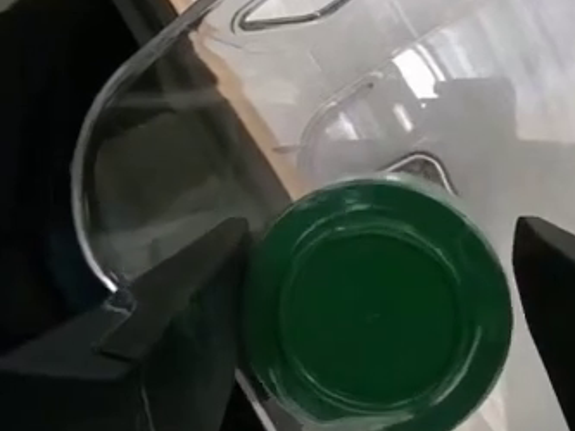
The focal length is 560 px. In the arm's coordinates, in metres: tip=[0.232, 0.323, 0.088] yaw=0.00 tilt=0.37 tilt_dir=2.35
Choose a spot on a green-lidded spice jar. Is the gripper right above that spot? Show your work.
Green-lidded spice jar: pixel (380, 311)
Where the gripper would land: (395, 249)
Offset right in the image ~ 0.001 m
Offset up in the image ~ -0.004 m
Image right, in the arm's axes = (cos(yaw), sin(yaw)) = (cos(0.00), sin(0.00)) = (1.000, 0.000)
Image up, in the arm's axes = (-sin(yaw), cos(yaw)) = (0.000, 1.000)
Move = offset right * image right + offset up * image up = 0.001 * (1.000, 0.000) + (-0.004) * (0.000, 1.000) = (0.001, -0.004) m
Goal = tip + move = (0.232, 0.323) + (0.001, -0.004) = (0.233, 0.319) m
Distance to move = sqrt(0.001**2 + (-0.004)**2) = 0.004 m
Lined up (within 0.02 m)? 0.004 < 0.02, so yes
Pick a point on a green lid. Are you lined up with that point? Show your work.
Green lid: pixel (311, 242)
Where the gripper would land: (395, 249)
Offset right in the image ~ -0.010 m
Offset up in the image ~ 0.007 m
Image right, in the arm's axes = (cos(yaw), sin(yaw)) = (cos(0.00), sin(0.00)) = (1.000, 0.000)
Image up, in the arm's axes = (-sin(yaw), cos(yaw)) = (0.000, 1.000)
Move = offset right * image right + offset up * image up = -0.010 * (1.000, 0.000) + 0.007 * (0.000, 1.000) = (-0.010, 0.007) m
Goal = tip + move = (0.232, 0.323) + (-0.010, 0.007) = (0.222, 0.330) m
Distance to move = sqrt((-0.010)**2 + 0.007**2) = 0.012 m
Lined up (within 0.02 m)? 0.012 < 0.02, so yes
